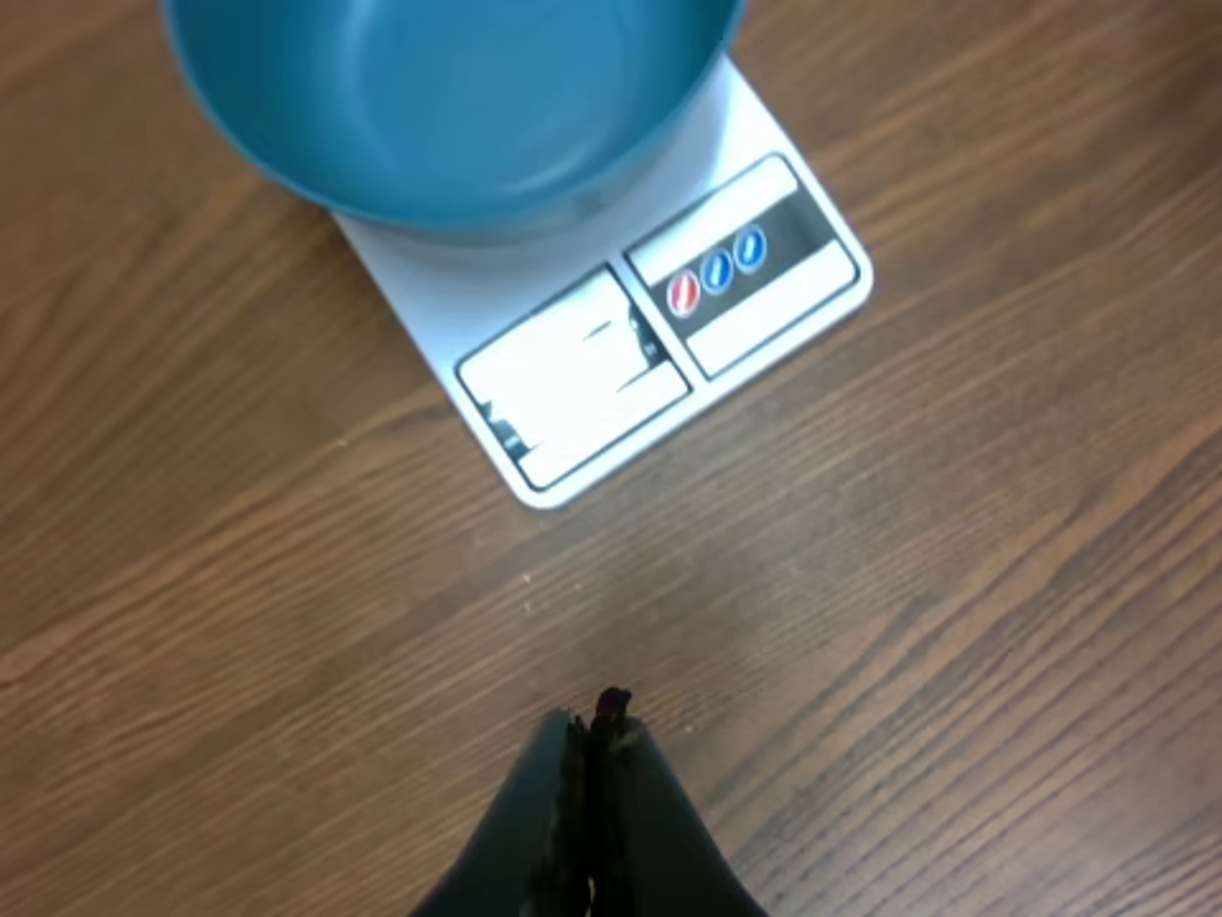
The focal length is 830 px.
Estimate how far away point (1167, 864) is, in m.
0.282
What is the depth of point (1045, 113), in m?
0.310
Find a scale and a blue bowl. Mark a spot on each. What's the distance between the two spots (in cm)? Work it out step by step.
Scale: at (591, 329), depth ≈ 29.4 cm
Blue bowl: at (439, 113), depth ≈ 28.9 cm
Offset across the image ≈ 9.2 cm
Depth offset = 29.4 - 28.9 = 0.5 cm
Straight-line distance = sqrt(offset across the image^2 + depth offset^2) = sqrt(9.2^2 + 0.5^2) = 9.2 cm
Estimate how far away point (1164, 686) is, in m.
0.287
